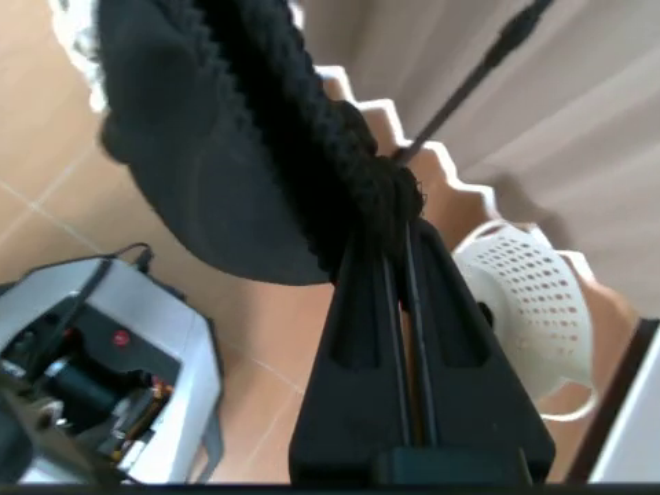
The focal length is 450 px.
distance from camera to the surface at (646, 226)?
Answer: approx. 1029 millimetres
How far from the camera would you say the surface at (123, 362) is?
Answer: approx. 939 millimetres
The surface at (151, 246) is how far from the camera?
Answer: approx. 1233 millimetres
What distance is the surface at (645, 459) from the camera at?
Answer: approx. 1133 millimetres
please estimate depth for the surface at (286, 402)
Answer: approx. 1224 millimetres
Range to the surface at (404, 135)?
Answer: approx. 1356 millimetres
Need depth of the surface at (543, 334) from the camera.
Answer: approx. 1178 millimetres
